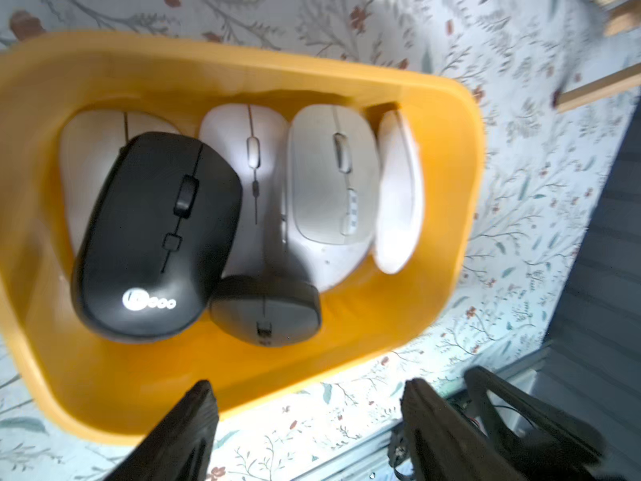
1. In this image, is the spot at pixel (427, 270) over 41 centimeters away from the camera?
no
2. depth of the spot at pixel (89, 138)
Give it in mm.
110 millimeters
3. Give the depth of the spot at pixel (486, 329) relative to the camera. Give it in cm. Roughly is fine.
40 centimeters
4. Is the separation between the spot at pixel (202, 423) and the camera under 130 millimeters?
yes
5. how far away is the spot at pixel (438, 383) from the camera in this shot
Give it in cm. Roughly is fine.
39 centimeters
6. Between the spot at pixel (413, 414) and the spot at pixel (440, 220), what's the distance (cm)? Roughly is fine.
14 centimeters
